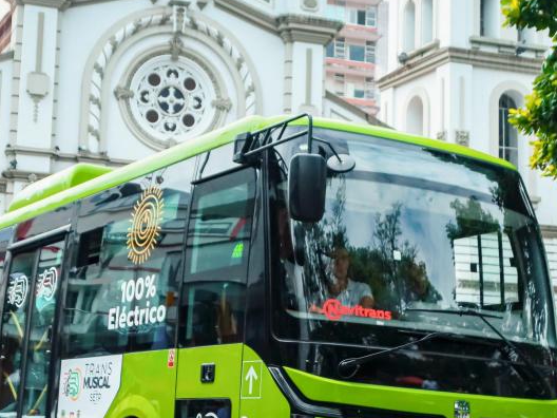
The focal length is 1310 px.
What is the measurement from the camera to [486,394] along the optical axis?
8.51 meters

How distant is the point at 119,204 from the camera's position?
35.2ft

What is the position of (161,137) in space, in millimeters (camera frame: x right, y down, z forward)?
(-3348, -2045, 37486)

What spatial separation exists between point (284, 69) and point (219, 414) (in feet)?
102

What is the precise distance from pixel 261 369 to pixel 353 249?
974 millimetres

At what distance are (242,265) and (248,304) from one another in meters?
0.32

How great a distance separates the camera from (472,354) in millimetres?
8489

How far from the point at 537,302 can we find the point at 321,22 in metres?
31.2

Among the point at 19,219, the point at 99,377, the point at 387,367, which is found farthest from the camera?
the point at 19,219

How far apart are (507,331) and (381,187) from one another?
128cm

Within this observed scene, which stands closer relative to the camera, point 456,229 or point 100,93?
point 456,229

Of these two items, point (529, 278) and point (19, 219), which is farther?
point (19, 219)

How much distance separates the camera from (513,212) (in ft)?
30.4

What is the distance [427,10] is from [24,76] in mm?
13728

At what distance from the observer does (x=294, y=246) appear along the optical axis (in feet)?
27.1

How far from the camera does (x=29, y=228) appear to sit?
12.6m

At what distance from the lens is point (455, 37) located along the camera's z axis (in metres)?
40.6

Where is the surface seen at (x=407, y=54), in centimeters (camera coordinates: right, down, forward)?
(424, -507, 4293)

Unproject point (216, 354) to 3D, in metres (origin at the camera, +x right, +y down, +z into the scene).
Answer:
(-0.41, 0.97, 8.75)

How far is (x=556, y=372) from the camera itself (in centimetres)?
896

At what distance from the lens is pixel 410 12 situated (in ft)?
143

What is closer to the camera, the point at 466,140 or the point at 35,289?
the point at 35,289

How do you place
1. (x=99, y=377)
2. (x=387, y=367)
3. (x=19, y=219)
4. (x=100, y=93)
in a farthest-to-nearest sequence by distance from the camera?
1. (x=100, y=93)
2. (x=19, y=219)
3. (x=99, y=377)
4. (x=387, y=367)
